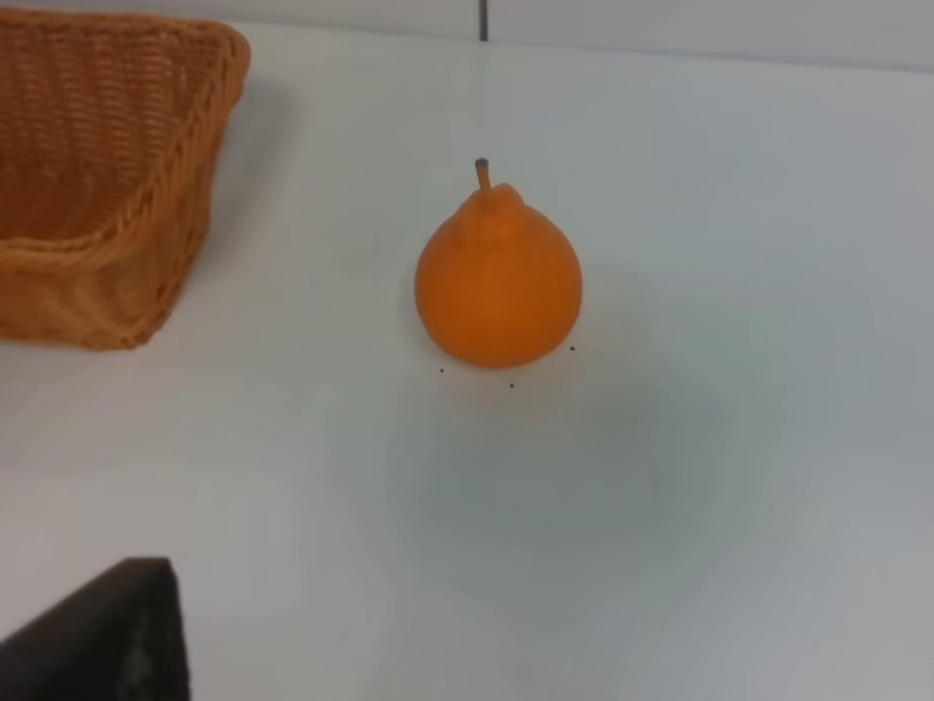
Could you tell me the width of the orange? about 3.2 inches
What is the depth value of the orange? about 18.0 inches
